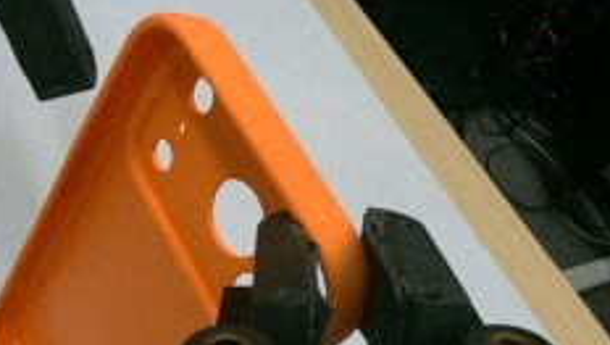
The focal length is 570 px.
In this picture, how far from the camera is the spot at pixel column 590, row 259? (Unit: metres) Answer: The camera is 1.668 metres from the spot at pixel column 590, row 259.
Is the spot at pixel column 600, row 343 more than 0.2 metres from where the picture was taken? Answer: Yes.
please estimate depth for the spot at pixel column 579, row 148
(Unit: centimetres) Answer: The depth is 176.0 centimetres.
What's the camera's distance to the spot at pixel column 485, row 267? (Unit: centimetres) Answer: Roughly 43.1 centimetres.
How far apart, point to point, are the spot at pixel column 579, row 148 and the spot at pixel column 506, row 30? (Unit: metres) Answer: Approximately 0.421 metres.
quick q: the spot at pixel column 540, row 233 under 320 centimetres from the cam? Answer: Yes.
